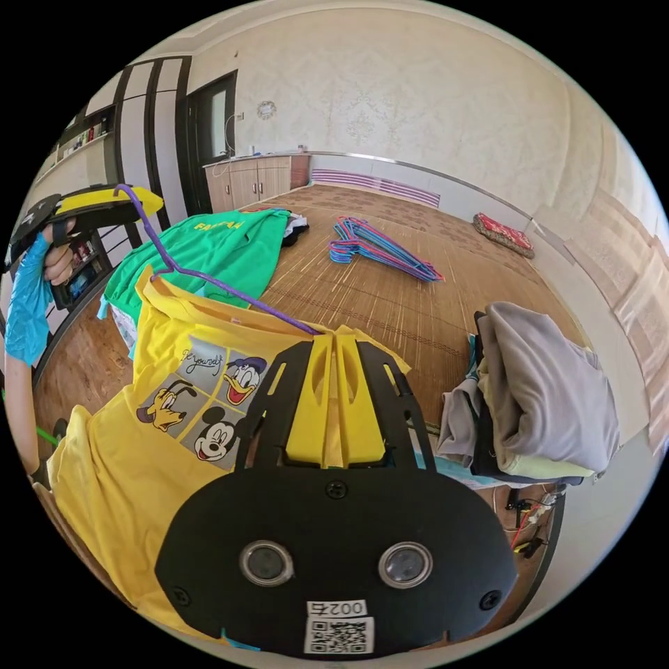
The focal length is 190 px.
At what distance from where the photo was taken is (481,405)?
0.323 meters

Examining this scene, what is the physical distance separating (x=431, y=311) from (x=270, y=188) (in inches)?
97.15

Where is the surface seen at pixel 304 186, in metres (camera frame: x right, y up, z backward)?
(-0.404, 1.906, -2.021)

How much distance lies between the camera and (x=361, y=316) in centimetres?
52.7

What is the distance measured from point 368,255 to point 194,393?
0.744 meters

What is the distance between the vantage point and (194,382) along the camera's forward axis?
0.337m

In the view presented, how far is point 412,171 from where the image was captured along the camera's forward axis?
68.09 inches

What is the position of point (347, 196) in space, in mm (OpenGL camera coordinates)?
(108, 1431, -1693)

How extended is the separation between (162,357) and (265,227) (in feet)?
2.007

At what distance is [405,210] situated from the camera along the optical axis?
1571 millimetres

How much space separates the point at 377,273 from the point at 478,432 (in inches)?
23.46

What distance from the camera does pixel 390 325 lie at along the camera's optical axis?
51.9cm

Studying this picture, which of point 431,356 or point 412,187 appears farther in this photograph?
point 412,187

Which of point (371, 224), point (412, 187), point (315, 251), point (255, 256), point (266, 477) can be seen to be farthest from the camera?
point (412, 187)

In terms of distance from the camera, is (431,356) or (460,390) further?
(431,356)

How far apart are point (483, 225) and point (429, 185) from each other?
0.810 metres

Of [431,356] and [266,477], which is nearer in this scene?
[266,477]

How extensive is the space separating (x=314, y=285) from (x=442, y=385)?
1.518 ft

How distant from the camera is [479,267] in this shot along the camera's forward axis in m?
0.937

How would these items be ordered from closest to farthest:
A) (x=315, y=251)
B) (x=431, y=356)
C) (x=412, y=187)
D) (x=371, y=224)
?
(x=431, y=356), (x=315, y=251), (x=371, y=224), (x=412, y=187)

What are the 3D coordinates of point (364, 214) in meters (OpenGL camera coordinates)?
(0.198, 0.882, -1.244)

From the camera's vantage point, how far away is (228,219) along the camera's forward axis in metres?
0.837

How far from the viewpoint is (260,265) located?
0.613 meters
